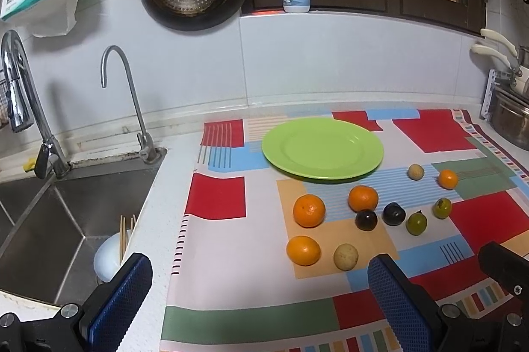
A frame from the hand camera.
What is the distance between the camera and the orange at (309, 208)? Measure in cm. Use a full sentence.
The orange at (309, 208) is at a depth of 30.9 cm.
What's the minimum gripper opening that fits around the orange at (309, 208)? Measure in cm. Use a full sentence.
Side to side, the width of the orange at (309, 208) is about 4.0 cm.
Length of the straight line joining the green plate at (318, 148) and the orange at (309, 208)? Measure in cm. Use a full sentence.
The green plate at (318, 148) and the orange at (309, 208) sit about 19.3 cm from each other.
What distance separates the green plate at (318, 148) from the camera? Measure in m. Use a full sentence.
The distance between the lens and the green plate at (318, 148) is 0.471 m.
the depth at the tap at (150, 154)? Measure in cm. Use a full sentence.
The tap at (150, 154) sits 52.3 cm from the camera.
